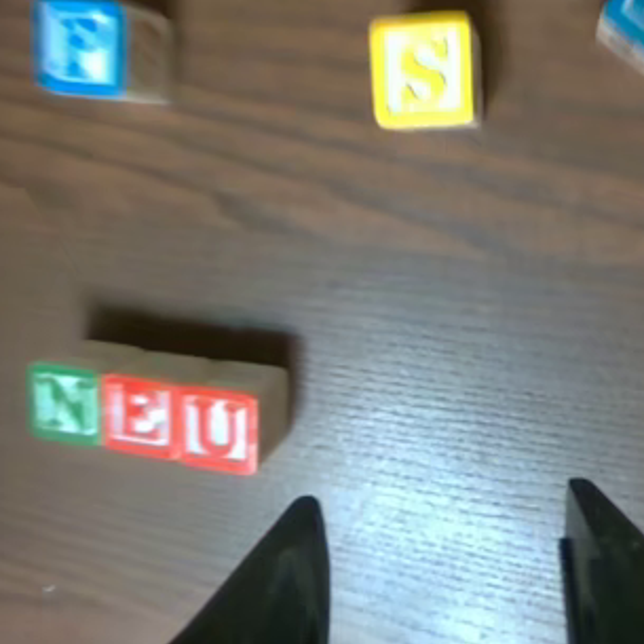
Would the yellow-topped cube located at (423, 45) make it through a 6 cm-wide passage?
yes
i need the depth for the yellow-topped cube located at (423, 45)
Report lengths in centimetres.
20.2
